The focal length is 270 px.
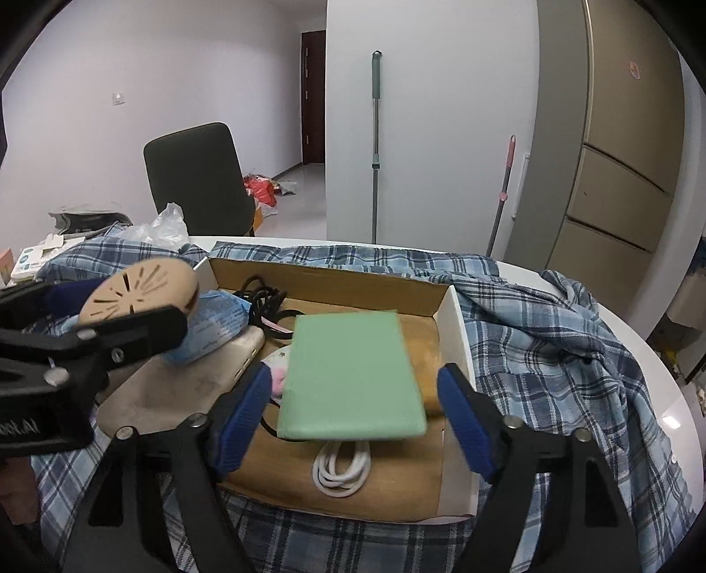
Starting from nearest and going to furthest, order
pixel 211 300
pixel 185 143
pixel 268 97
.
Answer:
pixel 211 300 < pixel 185 143 < pixel 268 97

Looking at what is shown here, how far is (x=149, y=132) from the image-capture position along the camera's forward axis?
46.87 inches

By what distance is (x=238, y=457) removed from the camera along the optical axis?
7.0 centimetres

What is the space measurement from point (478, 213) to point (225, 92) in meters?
2.368

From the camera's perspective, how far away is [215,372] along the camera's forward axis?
0.528 ft

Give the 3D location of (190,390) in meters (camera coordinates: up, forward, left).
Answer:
(-0.060, 0.140, 0.101)

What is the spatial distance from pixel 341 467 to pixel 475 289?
20.0cm

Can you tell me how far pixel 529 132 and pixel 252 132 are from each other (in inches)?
103.09

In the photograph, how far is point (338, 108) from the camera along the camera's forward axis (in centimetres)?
101.4

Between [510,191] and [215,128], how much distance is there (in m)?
1.264

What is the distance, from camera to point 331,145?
3.713 feet

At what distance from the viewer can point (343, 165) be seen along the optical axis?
118.4cm

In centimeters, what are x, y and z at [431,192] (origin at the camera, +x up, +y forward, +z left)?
(47.4, 116.0, -36.9)

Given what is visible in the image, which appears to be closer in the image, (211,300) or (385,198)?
(211,300)

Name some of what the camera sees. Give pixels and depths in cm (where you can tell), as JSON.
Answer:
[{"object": "white coiled cable", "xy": [342, 472]}, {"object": "white table", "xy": [675, 397]}, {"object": "blue plaid shirt", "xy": [552, 335], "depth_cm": 18.6}, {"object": "box", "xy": [331, 276], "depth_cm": 23.8}, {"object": "dark chair", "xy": [199, 176], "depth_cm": 80.1}, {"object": "blue packet", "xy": [212, 326], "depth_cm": 17.9}]

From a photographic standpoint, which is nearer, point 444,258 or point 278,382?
point 278,382

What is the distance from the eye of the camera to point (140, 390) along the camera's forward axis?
125 mm

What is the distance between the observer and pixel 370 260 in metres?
0.326
